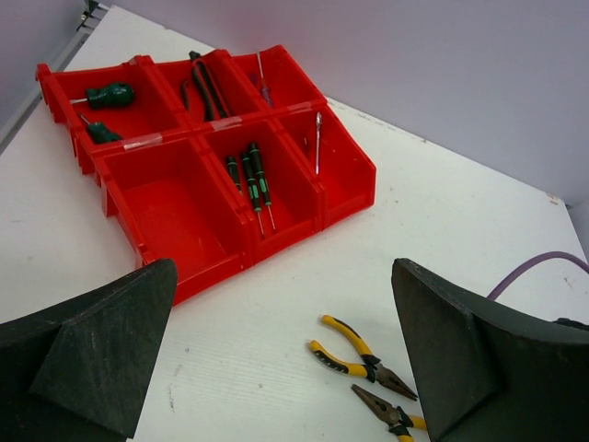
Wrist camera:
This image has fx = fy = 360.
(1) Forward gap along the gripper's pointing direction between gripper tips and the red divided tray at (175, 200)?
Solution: In the gripper's forward direction, the gap from the tips to the red divided tray measures 24.3 cm.
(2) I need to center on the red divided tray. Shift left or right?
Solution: Horizontally, the red divided tray is offset from the gripper to the left.
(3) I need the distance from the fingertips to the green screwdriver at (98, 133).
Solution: The gap from the gripper tips to the green screwdriver at (98, 133) is around 40.0 cm.
